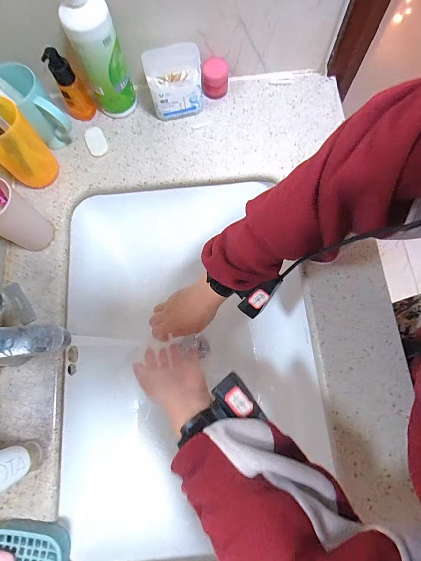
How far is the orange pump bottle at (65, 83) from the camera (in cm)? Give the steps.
Opposite edges: (46, 47), (89, 121)
Actual size ≈ 14.0 cm
Size in the image = √((89 - 46)² + (121 - 47)²) = 86 px
Focal length ≈ 300 px
Distance = focal length · actual size / size in the image = 300 · 14.0 / 86 = 48.8 cm
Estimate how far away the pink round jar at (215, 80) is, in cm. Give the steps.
Opposite edges: (215, 56), (215, 99)
Actual size ≈ 7.6 cm
Size in the image = 99 - 56 = 43 px
Distance = focal length · actual size / size in the image = 300 · 7.6 / 43 = 53.0 cm
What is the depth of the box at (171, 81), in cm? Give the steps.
Opposite edges: (167, 46), (183, 117)
Actual size ≈ 12.2 cm
Size in the image = √((183 - 167)² + (117 - 46)²) = 73 px
Distance = focal length · actual size / size in the image = 300 · 12.2 / 73 = 50.1 cm
